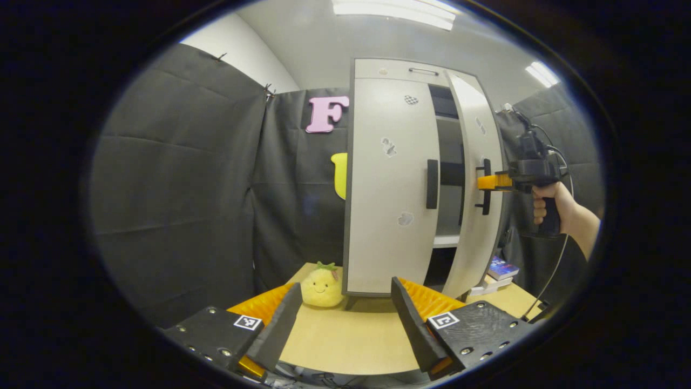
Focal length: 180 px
**Question:** The pale grey shoe cabinet located at (378, 68) is how far from the camera?
a. 17 inches
b. 11 inches
**Answer:** a. 17 inches

**Question:** What is the distance between the camera and the dark vertical handle located at (432, 183)?
a. 8 inches
b. 16 inches
c. 4 inches
d. 2 inches
**Answer:** b. 16 inches

**Question:** Which one is deeper in the image, point (197, 191) or point (356, 219)?
a. point (197, 191)
b. point (356, 219)
**Answer:** a. point (197, 191)

